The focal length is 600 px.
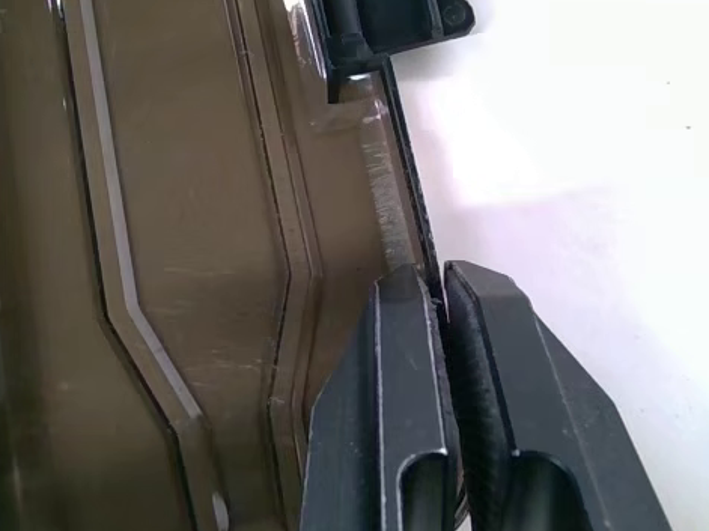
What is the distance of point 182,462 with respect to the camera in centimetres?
9.8

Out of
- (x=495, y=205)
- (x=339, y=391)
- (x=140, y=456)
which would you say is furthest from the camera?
(x=495, y=205)

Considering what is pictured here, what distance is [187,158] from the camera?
0.353 ft

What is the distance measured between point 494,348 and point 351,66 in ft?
0.200

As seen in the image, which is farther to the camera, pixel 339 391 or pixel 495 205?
pixel 495 205

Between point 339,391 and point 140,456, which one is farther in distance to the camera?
point 140,456

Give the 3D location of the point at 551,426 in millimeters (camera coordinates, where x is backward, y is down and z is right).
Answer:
(-63, 17, 21)

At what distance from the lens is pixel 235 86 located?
0.360 feet

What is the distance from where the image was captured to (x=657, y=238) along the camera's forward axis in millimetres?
123

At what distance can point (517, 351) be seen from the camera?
7.1cm

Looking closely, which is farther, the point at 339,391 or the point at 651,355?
the point at 651,355

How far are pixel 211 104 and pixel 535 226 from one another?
68 mm

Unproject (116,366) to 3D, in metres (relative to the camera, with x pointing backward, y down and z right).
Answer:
(-0.101, 0.017, -0.040)

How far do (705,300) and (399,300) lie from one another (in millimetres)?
74

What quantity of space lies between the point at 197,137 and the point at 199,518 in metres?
0.066

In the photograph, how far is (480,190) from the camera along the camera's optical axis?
12.3 cm

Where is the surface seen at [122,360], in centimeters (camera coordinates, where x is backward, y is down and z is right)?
(-10.1, 1.6, -3.9)

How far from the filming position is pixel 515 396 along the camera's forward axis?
0.065m

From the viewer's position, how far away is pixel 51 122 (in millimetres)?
108

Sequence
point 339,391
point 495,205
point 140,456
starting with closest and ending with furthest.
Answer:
point 339,391
point 140,456
point 495,205

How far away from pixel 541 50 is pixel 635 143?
29mm

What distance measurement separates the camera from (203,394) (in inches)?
3.94

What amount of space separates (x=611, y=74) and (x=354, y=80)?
6.0 centimetres
